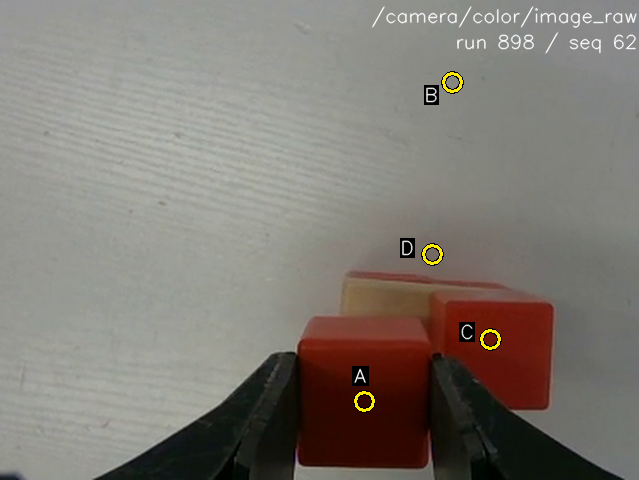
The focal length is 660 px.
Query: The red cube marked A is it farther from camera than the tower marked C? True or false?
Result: false
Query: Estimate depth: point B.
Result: approximately 23.9 centimetres
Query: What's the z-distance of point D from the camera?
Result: approximately 24.2 centimetres
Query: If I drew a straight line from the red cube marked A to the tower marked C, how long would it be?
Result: approximately 4.5 centimetres
